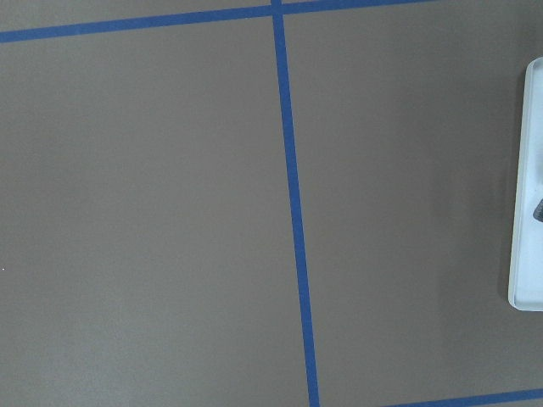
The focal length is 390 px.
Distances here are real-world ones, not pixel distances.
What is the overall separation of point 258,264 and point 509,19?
0.334 m

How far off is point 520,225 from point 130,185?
0.378 metres

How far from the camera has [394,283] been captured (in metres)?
0.386

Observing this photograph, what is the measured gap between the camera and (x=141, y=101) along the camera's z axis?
14.64 inches

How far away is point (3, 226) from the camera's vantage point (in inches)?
14.82

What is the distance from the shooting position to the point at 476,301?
38.8 centimetres

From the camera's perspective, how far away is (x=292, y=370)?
389 millimetres

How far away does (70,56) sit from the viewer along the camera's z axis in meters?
0.368

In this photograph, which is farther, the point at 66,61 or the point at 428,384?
the point at 428,384

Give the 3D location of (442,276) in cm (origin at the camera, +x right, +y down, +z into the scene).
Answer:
(16.7, 7.0, 38.6)

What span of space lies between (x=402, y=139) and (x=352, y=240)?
0.354ft

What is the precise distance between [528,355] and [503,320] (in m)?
0.045

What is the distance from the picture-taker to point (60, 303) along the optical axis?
0.382 m

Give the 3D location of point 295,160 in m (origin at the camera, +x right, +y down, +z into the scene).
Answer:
(0.023, -0.043, 0.377)

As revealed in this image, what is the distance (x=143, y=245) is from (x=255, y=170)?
129 mm

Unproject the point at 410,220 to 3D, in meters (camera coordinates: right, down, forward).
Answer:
(0.134, 0.014, 0.382)

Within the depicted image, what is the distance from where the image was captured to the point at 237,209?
37.9 centimetres

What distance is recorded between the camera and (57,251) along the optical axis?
0.379m
